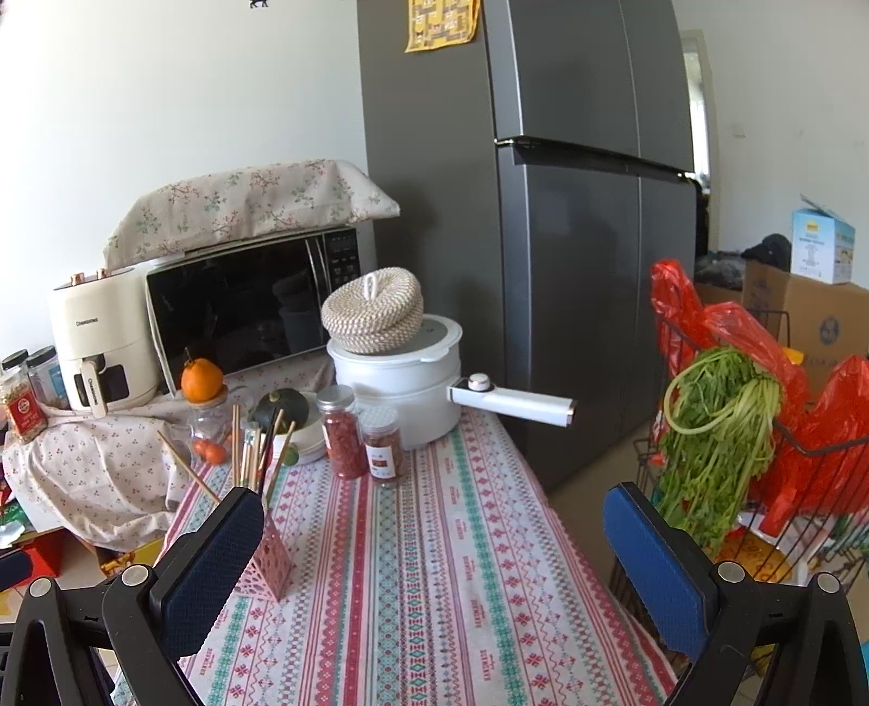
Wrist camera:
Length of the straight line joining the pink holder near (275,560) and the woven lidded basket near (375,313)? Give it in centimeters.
Between the pink holder near (275,560) and the woven lidded basket near (375,313), the distance is 38 cm.

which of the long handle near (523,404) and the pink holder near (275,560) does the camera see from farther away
Between the long handle near (523,404) and the pink holder near (275,560), the greater distance from the camera belongs to the long handle.

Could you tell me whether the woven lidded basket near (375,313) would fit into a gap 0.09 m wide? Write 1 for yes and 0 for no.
0

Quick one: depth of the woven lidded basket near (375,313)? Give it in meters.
From where the picture was taken, the woven lidded basket near (375,313) is about 0.60 m away.

